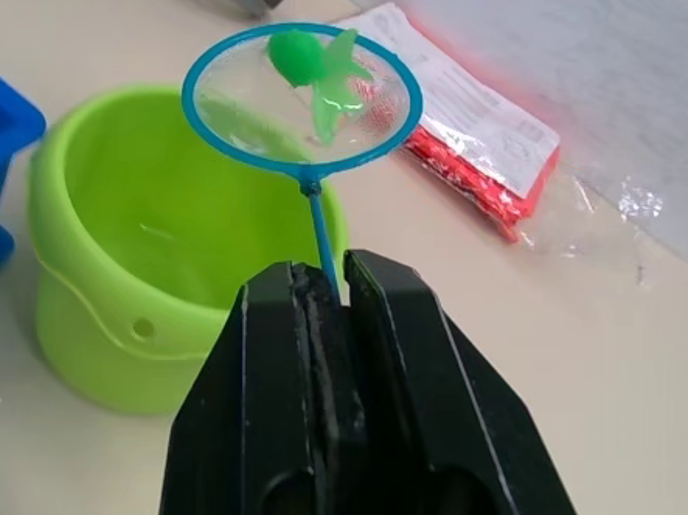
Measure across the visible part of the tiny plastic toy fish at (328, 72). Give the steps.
Physical span ≈ 3.4 cm
Endpoints: (303, 31), (356, 115)
Span in the image = √((356 - 303)² + (115 - 31)²) = 99 px
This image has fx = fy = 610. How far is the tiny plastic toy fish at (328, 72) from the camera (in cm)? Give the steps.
Distance = focal length × physical span / span in the image = 610 × 3.4 / 99 = 20.9 cm
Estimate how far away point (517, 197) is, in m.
0.46
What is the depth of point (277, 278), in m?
0.08
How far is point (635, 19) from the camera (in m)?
0.50
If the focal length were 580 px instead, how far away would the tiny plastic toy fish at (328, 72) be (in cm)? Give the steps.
Distance = focal length × physical span / span in the image = 580 × 3.4 / 99 = 19.9 cm
